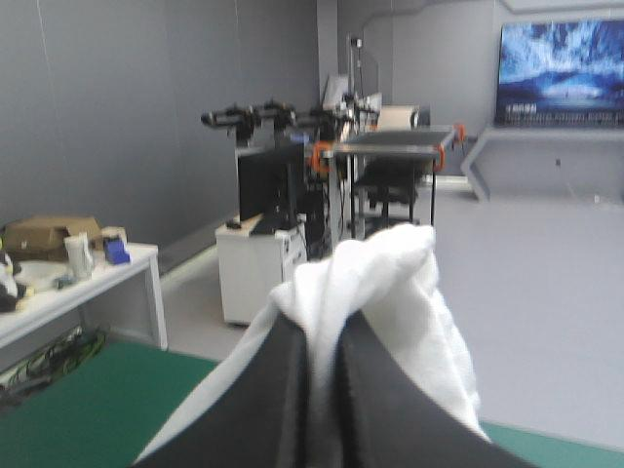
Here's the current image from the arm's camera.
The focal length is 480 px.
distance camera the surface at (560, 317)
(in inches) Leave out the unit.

108.1

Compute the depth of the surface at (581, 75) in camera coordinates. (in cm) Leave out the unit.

481.2

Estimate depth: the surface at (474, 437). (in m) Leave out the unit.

0.066

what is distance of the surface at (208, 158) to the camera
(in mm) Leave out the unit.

3978

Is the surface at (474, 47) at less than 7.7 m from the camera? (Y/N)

Y.

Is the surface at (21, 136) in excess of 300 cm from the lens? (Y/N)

N.

